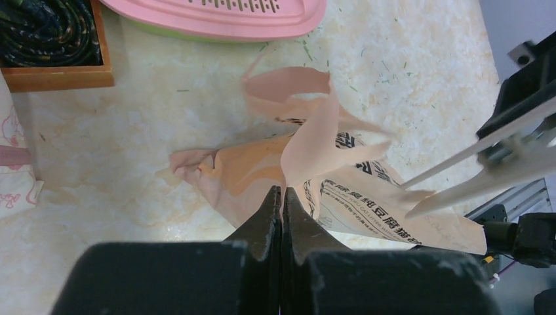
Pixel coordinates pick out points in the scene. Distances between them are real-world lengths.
Distance of point [328, 60] relative to point [193, 199]?

Close to 303 mm.

Distance of point [391, 146] relative to point [42, 19]?

Close to 494 mm.

Distance of point [221, 102] relative to point [536, 115]?

Close to 325 mm.

